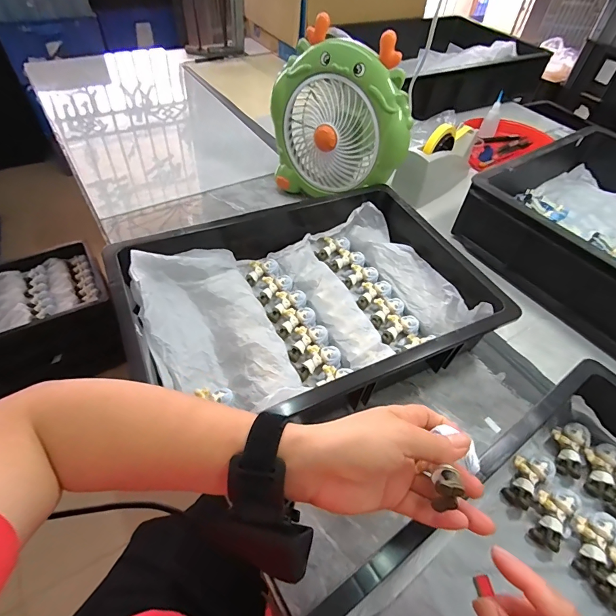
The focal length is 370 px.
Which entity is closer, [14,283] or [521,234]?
[521,234]

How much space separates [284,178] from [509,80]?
0.763m

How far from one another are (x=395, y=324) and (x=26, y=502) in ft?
1.366

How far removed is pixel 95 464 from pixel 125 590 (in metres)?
0.324

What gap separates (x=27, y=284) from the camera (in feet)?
4.569

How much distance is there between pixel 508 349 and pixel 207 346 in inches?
16.51

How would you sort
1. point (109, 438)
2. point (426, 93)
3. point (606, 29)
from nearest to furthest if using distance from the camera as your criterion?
1. point (109, 438)
2. point (426, 93)
3. point (606, 29)

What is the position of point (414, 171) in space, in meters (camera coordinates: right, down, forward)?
(0.198, -0.254, 0.696)

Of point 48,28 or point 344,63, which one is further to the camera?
point 48,28

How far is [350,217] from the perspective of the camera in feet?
2.008

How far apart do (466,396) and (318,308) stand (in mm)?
225

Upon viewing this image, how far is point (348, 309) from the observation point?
20.17 inches

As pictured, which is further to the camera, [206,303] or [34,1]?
[34,1]

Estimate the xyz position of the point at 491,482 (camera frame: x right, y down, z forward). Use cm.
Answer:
(19.6, 18.7, 40.1)

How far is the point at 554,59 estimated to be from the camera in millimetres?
2057

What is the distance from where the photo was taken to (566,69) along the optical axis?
2.063 metres

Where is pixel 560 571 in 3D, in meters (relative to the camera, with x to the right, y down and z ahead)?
(0.241, 0.252, 0.357)

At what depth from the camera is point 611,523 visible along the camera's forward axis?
364 millimetres

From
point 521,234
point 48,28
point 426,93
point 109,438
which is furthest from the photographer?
point 48,28

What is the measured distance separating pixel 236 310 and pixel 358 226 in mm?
266

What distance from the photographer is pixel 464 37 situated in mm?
1259

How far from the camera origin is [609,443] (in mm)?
416

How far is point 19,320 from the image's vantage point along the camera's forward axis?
4.192 ft
